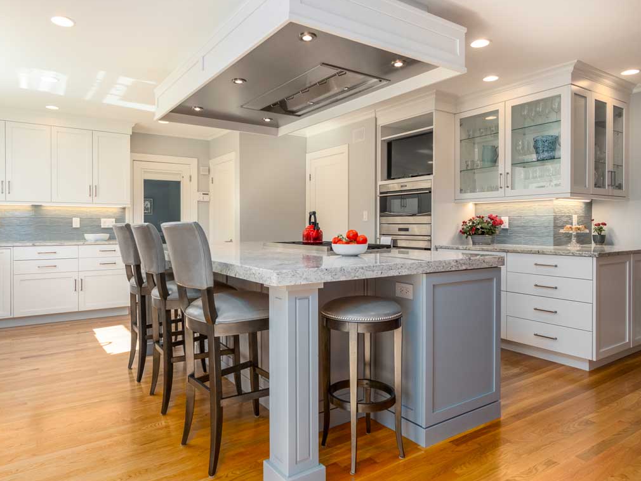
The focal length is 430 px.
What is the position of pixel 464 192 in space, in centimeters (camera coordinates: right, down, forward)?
(145, -48, 439)

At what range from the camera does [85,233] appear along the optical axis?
5.51 metres

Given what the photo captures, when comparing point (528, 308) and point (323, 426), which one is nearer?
point (323, 426)

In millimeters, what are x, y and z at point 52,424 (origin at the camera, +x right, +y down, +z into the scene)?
(-1461, 1005, 2362)

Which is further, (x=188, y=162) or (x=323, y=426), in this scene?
(x=188, y=162)

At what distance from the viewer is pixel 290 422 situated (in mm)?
1719

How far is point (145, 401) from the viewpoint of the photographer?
2677 millimetres

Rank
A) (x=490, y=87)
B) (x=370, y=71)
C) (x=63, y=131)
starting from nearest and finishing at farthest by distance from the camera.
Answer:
(x=370, y=71) < (x=490, y=87) < (x=63, y=131)

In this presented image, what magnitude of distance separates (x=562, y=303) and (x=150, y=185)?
16.6ft

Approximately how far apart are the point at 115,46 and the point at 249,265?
2.27 m

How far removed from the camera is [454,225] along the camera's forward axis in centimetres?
445

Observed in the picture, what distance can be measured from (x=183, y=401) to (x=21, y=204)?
354cm

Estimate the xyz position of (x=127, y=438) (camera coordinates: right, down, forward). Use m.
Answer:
(-0.98, 1.01, 2.22)

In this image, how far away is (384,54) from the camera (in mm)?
2187

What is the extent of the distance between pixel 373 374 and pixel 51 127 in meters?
4.70

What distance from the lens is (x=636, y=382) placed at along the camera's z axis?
3092mm

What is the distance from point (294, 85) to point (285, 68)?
0.25 meters

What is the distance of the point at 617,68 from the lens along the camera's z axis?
3625mm

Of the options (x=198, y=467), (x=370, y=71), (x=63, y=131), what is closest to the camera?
(x=198, y=467)

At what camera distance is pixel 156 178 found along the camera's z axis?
5.98m

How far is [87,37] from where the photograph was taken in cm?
292

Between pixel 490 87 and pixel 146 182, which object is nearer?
pixel 490 87

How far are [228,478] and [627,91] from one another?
4655mm
